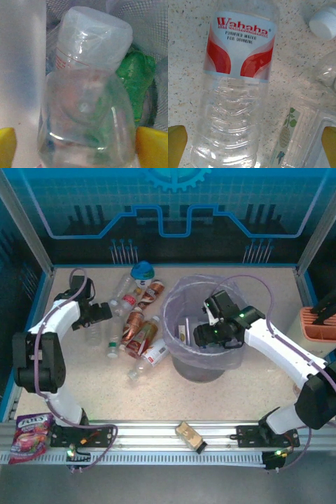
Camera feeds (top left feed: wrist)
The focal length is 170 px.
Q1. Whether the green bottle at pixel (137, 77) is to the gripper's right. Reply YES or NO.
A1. YES.

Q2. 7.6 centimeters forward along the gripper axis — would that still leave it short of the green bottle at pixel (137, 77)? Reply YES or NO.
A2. YES.

